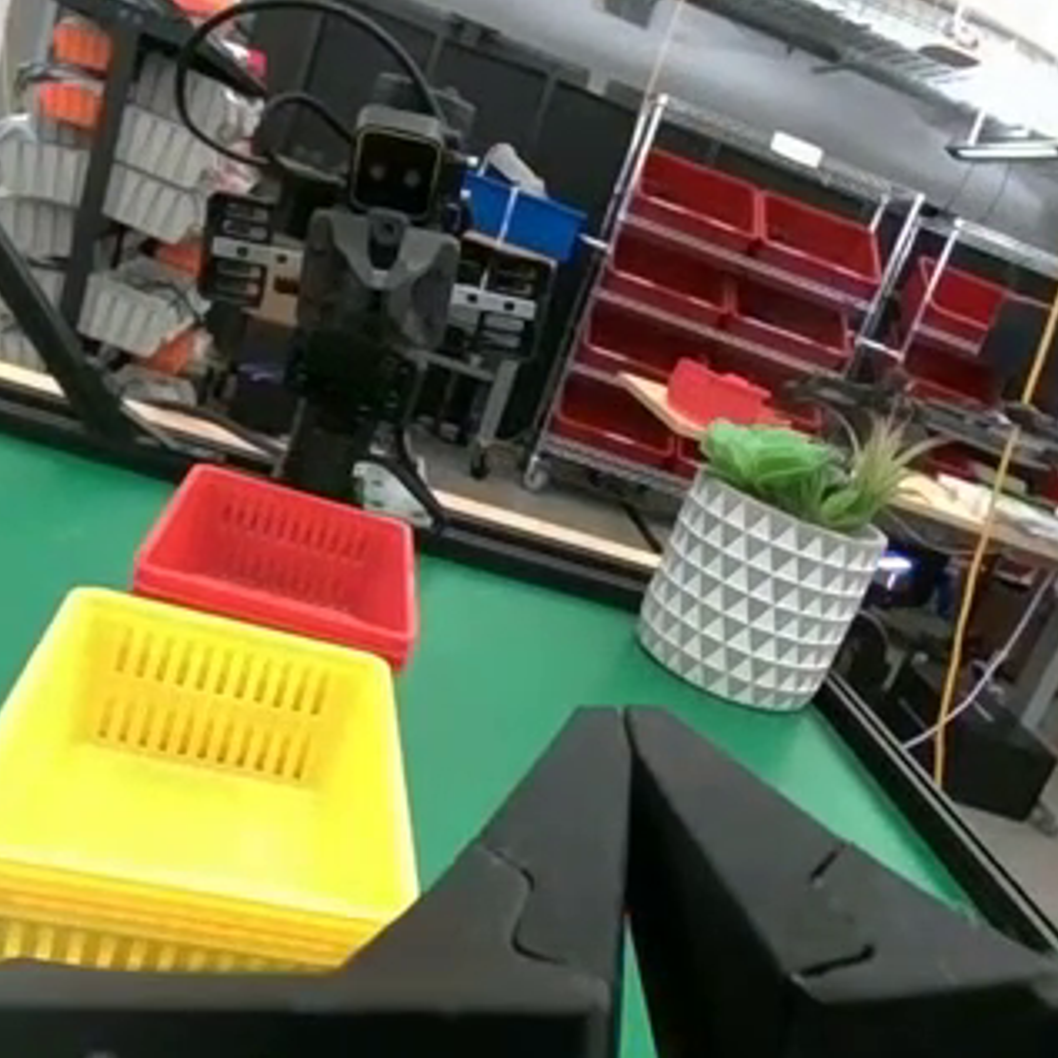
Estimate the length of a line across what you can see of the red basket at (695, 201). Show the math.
Actual size ≈ 45.5 cm
Opposite edges: (641, 181), (760, 224)
Size in pixels = √((760 − 641)² + (224 − 181)²) = 127 px
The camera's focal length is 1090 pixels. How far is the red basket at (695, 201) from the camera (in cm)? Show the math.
Distance = focal length × actual size ÷ size in pixels = 1090 × 45.5 ÷ 127 = 390.5 cm
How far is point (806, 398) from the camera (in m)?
3.121
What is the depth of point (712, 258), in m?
3.800
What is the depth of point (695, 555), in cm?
66.4
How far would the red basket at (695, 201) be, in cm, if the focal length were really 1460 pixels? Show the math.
Distance = focal length × actual size ÷ size in pixels = 1460 × 45.5 ÷ 127 = 523.1 cm
